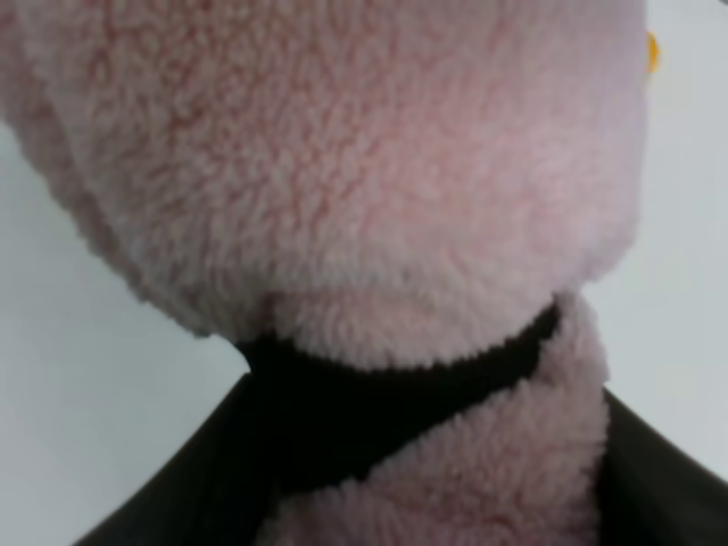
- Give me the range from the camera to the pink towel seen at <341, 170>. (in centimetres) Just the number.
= 8.1
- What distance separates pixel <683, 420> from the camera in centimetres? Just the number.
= 42.6
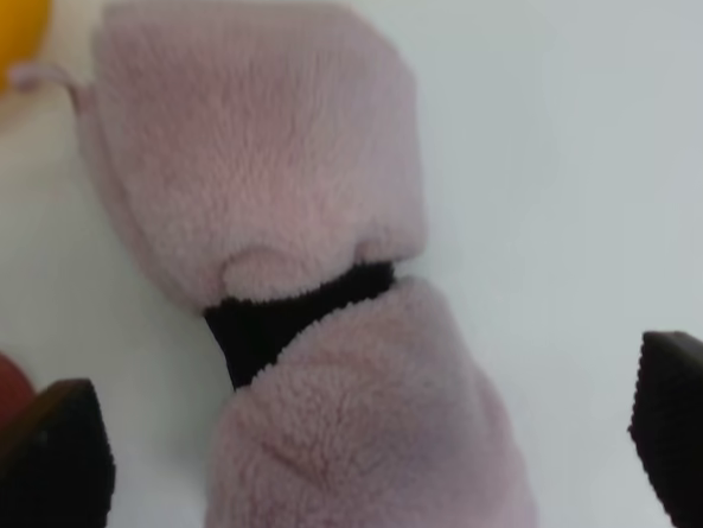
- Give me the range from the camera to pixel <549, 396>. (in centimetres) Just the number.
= 23.6
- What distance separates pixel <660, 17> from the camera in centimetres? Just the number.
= 24.5
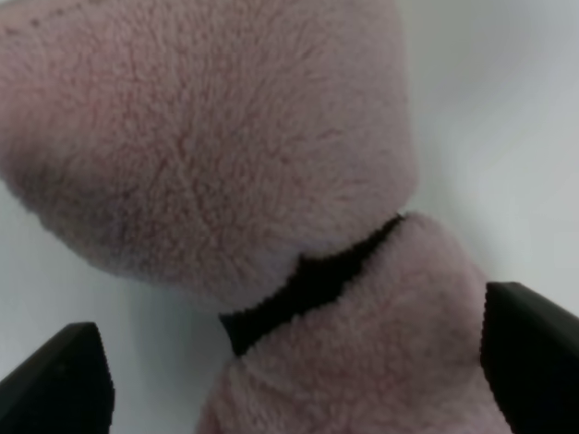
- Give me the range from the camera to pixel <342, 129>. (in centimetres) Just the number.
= 11.1
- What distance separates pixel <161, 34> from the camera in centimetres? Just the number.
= 10.2
